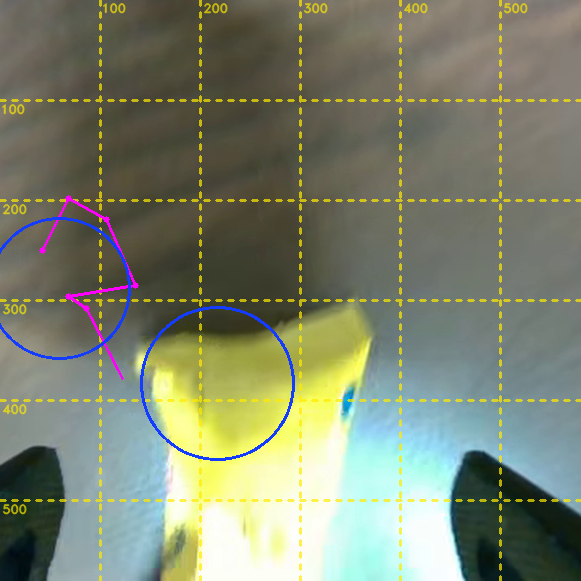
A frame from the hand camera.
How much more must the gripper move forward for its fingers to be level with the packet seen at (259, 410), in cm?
3.8
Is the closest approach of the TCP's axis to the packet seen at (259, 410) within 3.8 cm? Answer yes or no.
yes
